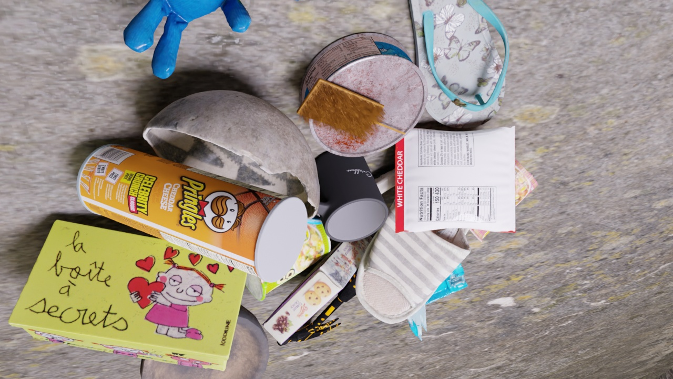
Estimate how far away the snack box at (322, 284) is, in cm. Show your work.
Opposite edges: (368, 238), (272, 336)
Physical size across the line of sight ≈ 19.6 cm
Size in the image = √((368 − 272)² + (336 − 238)²) = 137 px
Focal length ≈ 480 px
Distance = focal length × physical size / size in the image = 480 × 19.6 / 137 = 68.7 cm
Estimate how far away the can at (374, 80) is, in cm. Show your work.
Opposite edges: (300, 94), (427, 94)
Physical size across the line of sight ≈ 13.6 cm
Size in the image = 427 − 300 = 127 px
Distance = focal length × physical size / size in the image = 480 × 13.6 / 127 = 51.4 cm
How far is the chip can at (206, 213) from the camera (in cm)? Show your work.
Opposite edges: (84, 159), (302, 246)
Physical size across the line of sight ≈ 21.9 cm
Size in the image = √((302 − 84)² + (246 − 159)²) = 235 px
Distance = focal length × physical size / size in the image = 480 × 21.9 / 235 = 44.7 cm
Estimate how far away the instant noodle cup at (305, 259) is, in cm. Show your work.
Opposite edges: (253, 295), (325, 230)
Physical size across the line of sight ≈ 12.6 cm
Size in the image = √((325 − 253)² + (295 − 230)²) = 97 px
Distance = focal length × physical size / size in the image = 480 × 12.6 / 97 = 62.4 cm
